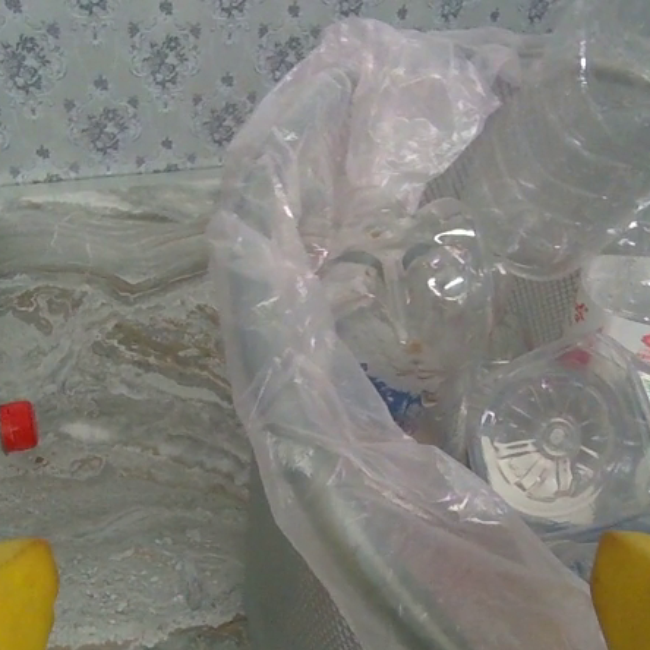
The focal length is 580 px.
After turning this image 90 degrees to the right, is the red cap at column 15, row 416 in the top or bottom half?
top
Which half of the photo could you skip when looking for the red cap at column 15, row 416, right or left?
right
